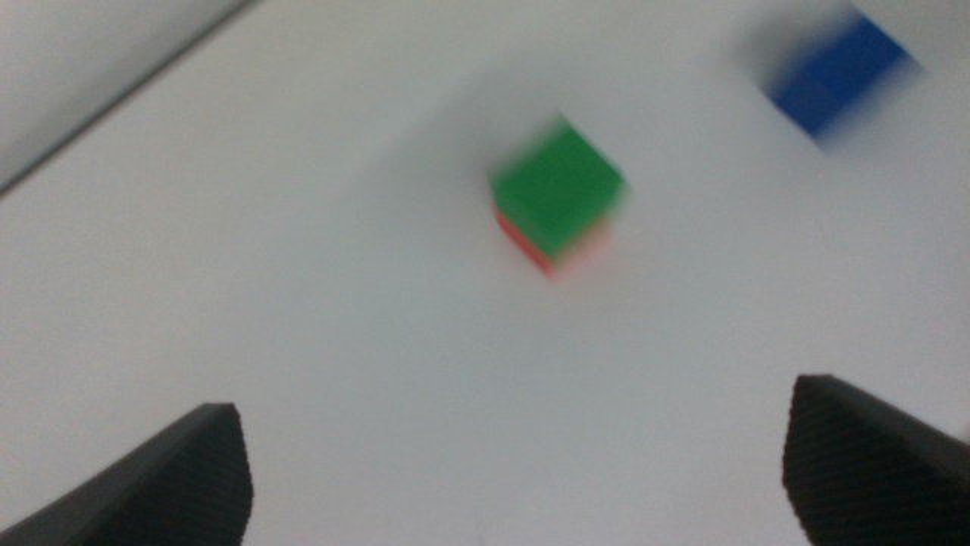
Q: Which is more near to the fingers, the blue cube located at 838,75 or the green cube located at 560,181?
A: the green cube
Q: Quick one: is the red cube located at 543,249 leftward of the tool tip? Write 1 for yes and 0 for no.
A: 0
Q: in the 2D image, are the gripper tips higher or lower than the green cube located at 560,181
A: lower
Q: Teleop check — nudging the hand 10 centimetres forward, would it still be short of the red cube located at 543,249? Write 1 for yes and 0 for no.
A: 1
